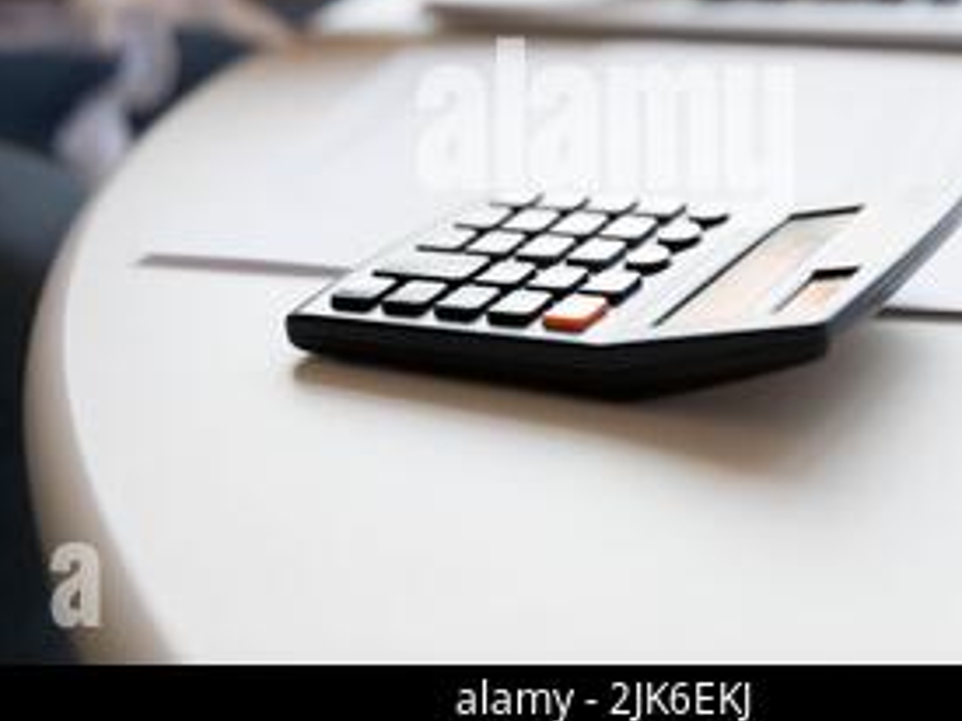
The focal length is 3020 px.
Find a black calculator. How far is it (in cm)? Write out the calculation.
Location: (624, 288)
Edge pixels: (288, 323), (939, 246)
Size in the image = √((939 − 288)² + (323 − 246)²) = 656 px
Actual size ≈ 15.4 cm
Depth = focal length × actual size ÷ size in the image = 3020 × 15.4 ÷ 656 = 70.9 cm
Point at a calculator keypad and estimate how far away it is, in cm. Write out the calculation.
Location: (533, 260)
Edge pixels: (334, 299), (729, 218)
Size in the image = √((729 − 334)² + (299 − 218)²) = 403 px
Actual size ≈ 9.7 cm
Depth = focal length × actual size ÷ size in the image = 3020 × 9.7 ÷ 403 = 72.7 cm
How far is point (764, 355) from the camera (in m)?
0.68
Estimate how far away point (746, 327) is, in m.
0.68
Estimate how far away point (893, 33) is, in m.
0.94
